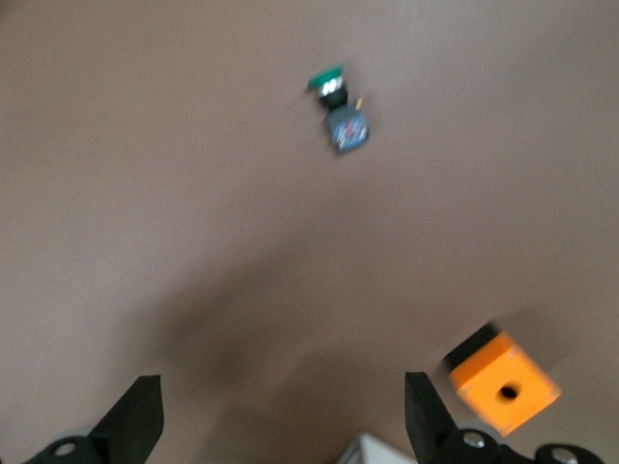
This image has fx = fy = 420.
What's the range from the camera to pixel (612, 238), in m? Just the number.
0.452
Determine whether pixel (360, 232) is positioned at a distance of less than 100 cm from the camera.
Yes.
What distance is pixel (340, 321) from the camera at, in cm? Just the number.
49.1
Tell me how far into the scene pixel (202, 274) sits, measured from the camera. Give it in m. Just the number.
0.485
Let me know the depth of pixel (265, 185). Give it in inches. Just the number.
18.0
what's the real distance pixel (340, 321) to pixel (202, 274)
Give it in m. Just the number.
0.171
